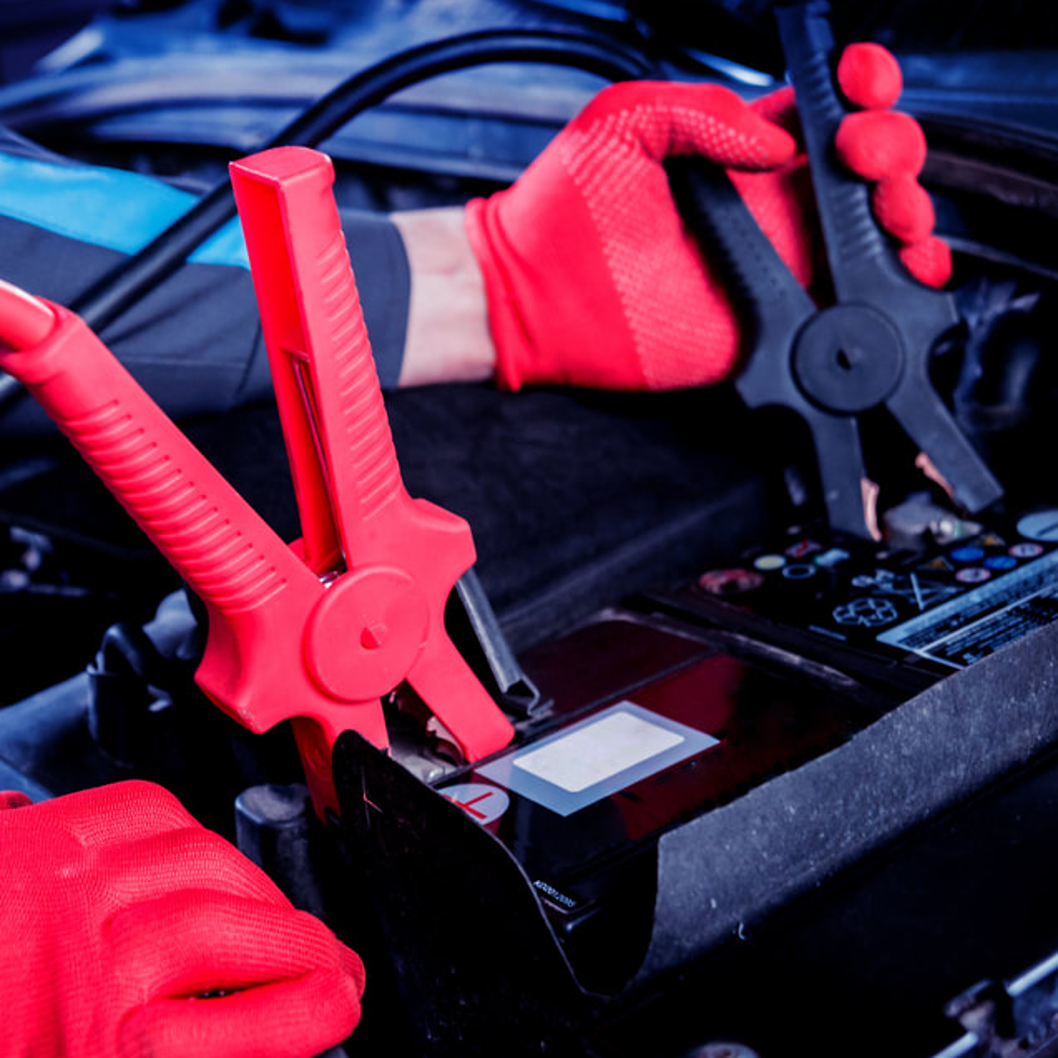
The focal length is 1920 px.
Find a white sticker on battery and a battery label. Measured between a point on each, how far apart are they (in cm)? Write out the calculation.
White sticker on battery: pixel (595, 756), depth ~ 52.0 cm
Battery label: pixel (1033, 593), depth ~ 56.1 cm
Gap in the image plane ~ 13.8 cm
Depth gap = 56.1 - 52.0 = 4.1 cm
Total distance = sqrt(gap in the image plane**2 + depth gap**2) = sqrt(13.8**2 + 4.1**2) = 14.4 cm
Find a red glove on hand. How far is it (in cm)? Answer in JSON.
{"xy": [633, 244], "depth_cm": 64.5}
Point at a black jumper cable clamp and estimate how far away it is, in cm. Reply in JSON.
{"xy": [846, 331], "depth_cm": 61.7}
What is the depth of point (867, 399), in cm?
61.9
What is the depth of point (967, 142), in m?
0.627
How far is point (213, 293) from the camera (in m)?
0.646
